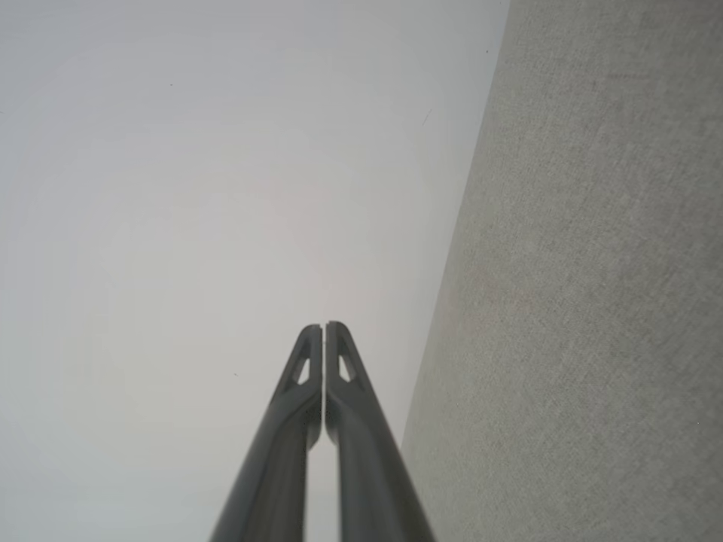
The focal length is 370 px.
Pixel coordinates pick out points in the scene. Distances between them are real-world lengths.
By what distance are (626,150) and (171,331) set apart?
0.60 m

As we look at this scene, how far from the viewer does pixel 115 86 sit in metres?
0.42

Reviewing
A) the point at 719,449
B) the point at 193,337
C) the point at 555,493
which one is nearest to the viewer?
the point at 719,449

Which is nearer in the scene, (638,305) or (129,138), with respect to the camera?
(638,305)

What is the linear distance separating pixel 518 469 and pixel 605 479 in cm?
7.8

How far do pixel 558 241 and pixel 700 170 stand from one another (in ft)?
0.27

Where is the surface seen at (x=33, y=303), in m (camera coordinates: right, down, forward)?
(-0.504, 0.051, 0.509)

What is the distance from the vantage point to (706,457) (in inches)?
5.66

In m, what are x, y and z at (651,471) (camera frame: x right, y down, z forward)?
(0.121, 0.084, 0.165)

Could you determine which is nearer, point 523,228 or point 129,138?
point 523,228

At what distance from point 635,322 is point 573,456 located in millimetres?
84

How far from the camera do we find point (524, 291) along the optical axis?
26.1 centimetres

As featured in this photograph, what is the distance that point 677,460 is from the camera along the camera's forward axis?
0.506ft

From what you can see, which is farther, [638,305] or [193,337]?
[193,337]

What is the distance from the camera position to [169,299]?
550mm

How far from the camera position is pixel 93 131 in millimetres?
431

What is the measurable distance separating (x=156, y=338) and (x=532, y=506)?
551 mm

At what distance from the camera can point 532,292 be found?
25.2 centimetres

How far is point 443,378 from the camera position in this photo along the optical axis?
1.370 feet

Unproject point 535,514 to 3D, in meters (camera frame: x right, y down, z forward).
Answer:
(0.107, 0.151, 0.238)

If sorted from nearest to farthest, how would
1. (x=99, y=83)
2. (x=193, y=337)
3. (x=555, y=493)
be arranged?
(x=555, y=493)
(x=99, y=83)
(x=193, y=337)

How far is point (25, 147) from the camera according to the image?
419 millimetres

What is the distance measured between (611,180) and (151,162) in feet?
1.63
